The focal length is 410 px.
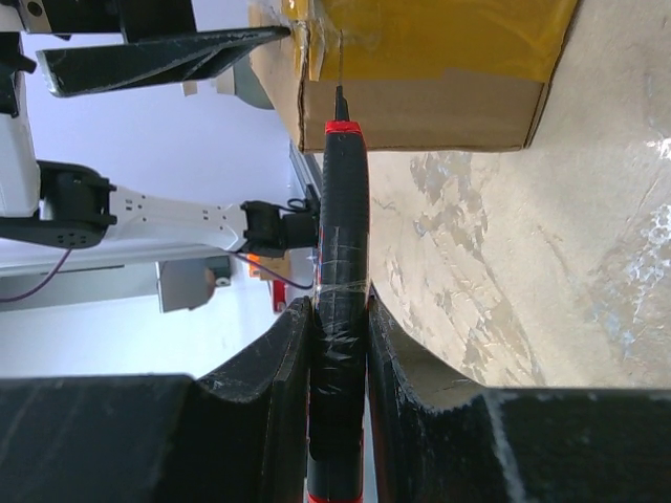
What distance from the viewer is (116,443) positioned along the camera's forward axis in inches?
1.24

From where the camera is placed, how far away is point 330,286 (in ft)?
0.45

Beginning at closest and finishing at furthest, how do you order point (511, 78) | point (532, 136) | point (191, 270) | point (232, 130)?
point (511, 78) → point (532, 136) → point (232, 130) → point (191, 270)

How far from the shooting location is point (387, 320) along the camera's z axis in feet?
0.39

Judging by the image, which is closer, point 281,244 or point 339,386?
point 339,386

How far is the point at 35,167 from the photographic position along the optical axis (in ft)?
1.37

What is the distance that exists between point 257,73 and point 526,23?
0.19 m

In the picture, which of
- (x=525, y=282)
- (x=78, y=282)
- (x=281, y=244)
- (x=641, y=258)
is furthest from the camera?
(x=78, y=282)

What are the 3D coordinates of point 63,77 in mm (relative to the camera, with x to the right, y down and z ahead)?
(-136, -88, 198)

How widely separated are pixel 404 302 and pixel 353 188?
0.31 metres

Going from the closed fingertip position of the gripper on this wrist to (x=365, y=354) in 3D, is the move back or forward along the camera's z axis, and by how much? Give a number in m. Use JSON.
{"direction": "back", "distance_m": 0.024}

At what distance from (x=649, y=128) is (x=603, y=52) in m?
0.04

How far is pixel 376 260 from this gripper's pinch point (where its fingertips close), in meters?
0.36

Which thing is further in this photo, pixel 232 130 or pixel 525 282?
pixel 232 130

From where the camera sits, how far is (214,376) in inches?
3.13

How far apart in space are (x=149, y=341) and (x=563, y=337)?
2555 mm

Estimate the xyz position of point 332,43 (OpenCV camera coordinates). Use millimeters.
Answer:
(-5, -92, 175)

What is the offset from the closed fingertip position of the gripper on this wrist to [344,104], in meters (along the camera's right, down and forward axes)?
(0.002, -0.079, 0.014)

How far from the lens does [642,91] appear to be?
173 millimetres

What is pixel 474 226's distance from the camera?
303 millimetres

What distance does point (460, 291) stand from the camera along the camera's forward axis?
331 mm

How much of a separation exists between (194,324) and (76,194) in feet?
7.10

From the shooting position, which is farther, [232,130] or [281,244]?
[232,130]

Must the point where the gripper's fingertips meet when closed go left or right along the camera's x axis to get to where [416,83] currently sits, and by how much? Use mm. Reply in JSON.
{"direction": "right", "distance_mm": 36}

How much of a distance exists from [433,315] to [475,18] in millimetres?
254

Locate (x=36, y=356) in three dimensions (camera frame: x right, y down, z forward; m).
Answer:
(-1.676, 0.539, 2.219)

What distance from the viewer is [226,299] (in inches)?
104.00
